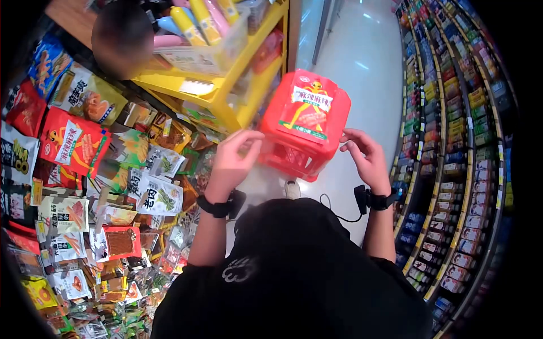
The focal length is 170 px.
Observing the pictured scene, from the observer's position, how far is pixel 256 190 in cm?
159.5

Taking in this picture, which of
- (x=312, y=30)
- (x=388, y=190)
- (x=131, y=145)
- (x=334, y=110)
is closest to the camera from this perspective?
(x=388, y=190)

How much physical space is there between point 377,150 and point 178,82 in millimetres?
493

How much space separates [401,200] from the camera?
1158mm

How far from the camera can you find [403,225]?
3.166 feet

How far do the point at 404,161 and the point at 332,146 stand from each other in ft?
4.511

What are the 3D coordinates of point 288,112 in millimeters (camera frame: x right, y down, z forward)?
(102, -185, 579)

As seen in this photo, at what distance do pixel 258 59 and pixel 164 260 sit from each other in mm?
1843

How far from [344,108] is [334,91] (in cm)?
7.3

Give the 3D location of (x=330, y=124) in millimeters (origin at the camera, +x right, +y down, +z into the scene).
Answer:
(251, -146, 564)

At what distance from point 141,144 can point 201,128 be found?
33.3 centimetres

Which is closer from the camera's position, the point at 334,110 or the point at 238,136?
the point at 238,136

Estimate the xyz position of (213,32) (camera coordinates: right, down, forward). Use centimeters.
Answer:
(-9.9, -28.5, 28.0)

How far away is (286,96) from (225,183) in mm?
418

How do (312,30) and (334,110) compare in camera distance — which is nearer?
(334,110)

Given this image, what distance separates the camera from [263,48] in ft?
1.785

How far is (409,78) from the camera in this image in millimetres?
1446

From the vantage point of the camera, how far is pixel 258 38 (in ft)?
1.240

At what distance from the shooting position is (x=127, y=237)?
2.060 feet

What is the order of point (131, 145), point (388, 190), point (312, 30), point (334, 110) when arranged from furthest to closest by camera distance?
point (312, 30) > point (131, 145) > point (334, 110) > point (388, 190)

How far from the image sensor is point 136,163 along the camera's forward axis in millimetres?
663

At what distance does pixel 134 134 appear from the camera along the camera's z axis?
645 millimetres
